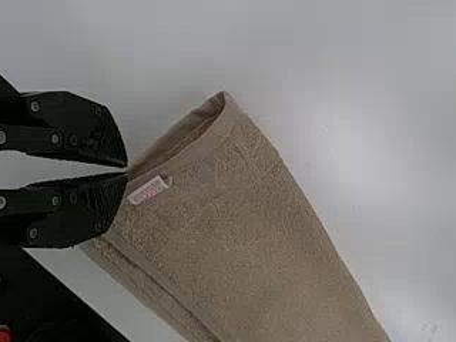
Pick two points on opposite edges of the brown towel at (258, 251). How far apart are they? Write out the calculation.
Actual size ≈ 17.3 cm
Opposite edges: (169, 324), (311, 208)
Size in the image = sqrt((311 - 169)^2 + (324 - 208)^2) = 183 px
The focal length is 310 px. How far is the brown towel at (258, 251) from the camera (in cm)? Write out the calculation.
Depth = focal length * actual size / size in the image = 310 * 17.3 / 183 = 29.3 cm
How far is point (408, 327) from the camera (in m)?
0.464
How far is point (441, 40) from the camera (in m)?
0.385
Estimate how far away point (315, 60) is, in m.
0.300
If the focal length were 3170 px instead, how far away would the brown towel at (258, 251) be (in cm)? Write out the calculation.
Depth = focal length * actual size / size in the image = 3170 * 17.3 / 183 = 299.7 cm
